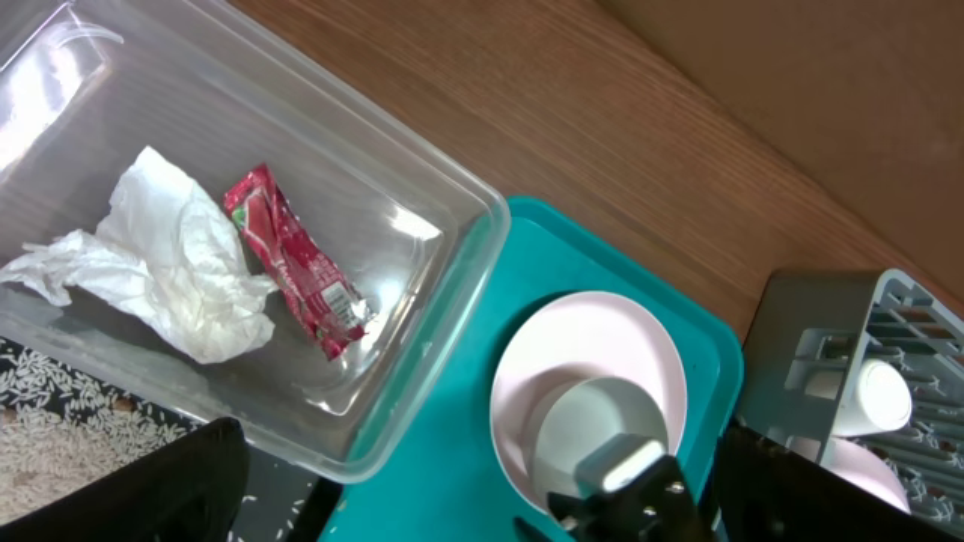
Prompt: would 0.4 m of forward travel leave the gripper short of the round plate located at <591, 337>
Response: no

Prompt: Looking down the gripper's axis, how far ahead of the tips is the red wrapper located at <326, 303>?
Response: 0.209 m

Prompt: Is the red wrapper left or right of the gripper, and by how much?
Response: 0.104 m to the left

Prompt: Would the hand remain short of the white napkin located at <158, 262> following a 0.3 m forward move along its axis?
Response: no

Prompt: The round plate located at <591, 337> is on the left or the right of the end effector?
Response: right

Prompt: Lateral offset direction of the white napkin relative to the TCP: left or right?
Response: left

